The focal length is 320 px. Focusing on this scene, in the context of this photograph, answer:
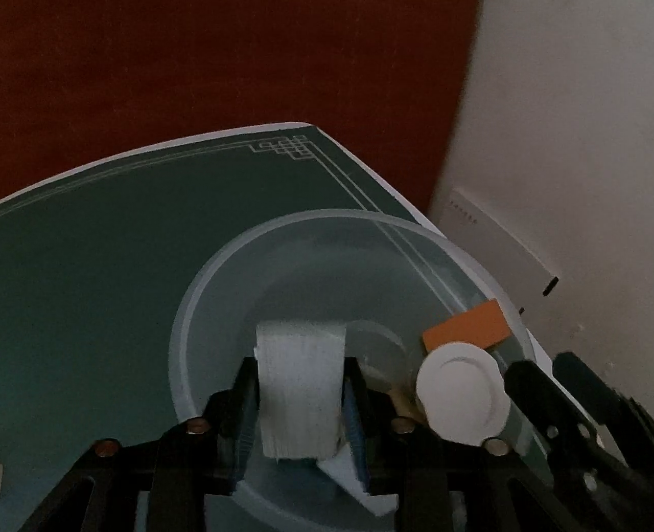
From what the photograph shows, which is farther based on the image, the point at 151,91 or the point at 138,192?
the point at 151,91

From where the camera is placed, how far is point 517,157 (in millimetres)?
627

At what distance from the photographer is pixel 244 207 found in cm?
27.3

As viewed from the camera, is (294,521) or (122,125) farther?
(122,125)

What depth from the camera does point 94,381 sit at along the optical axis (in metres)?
0.14

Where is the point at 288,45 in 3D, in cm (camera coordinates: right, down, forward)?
(-5.2, -34.5, 40.2)

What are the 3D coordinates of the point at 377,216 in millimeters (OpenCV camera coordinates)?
(40, -39, 243)

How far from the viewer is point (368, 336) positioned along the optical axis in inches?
7.55

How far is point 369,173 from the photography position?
1.150ft

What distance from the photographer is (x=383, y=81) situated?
53.5 centimetres

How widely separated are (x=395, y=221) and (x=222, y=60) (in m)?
0.35

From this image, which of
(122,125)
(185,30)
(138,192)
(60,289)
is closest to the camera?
(60,289)

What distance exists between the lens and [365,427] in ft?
0.25

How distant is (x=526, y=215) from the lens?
2.175 feet

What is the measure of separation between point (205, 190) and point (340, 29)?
0.38m

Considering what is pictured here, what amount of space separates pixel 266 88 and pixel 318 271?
36.7 centimetres

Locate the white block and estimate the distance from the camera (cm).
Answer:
[301,385], 10.4 cm

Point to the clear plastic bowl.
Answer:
[184, 334]

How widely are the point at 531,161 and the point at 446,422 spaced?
70.9cm

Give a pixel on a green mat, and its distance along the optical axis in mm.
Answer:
[97, 257], 208 mm

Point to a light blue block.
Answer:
[352, 482]
